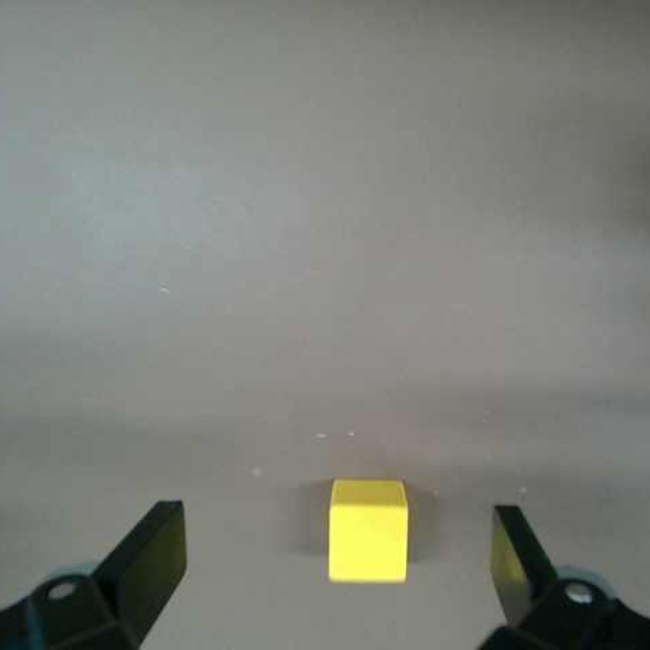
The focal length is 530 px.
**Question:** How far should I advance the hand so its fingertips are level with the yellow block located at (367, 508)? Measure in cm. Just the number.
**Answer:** 16.0

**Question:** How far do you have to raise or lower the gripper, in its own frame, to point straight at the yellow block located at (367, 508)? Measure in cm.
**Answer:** 7.4 down

